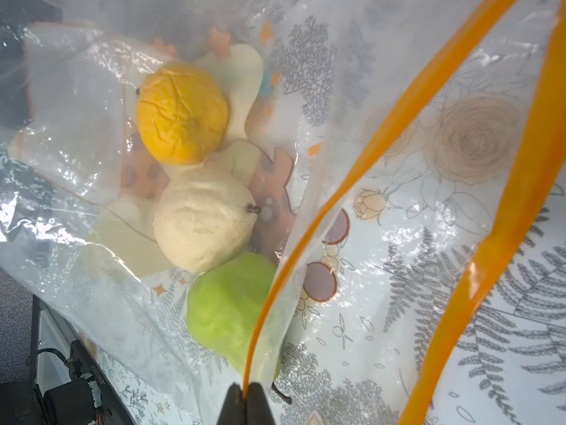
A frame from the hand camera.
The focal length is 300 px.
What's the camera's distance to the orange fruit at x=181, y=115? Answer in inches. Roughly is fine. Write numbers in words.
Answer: eight inches
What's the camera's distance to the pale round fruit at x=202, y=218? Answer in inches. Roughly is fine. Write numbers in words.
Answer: seven inches
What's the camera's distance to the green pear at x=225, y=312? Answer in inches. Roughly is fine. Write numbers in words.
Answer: seven inches
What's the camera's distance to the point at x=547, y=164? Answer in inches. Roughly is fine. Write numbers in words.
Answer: six inches
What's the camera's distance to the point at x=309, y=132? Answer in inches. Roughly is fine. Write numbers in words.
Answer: eight inches
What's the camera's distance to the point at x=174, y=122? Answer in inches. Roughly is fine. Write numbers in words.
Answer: eight inches
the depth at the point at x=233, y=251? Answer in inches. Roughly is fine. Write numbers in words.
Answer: eight inches
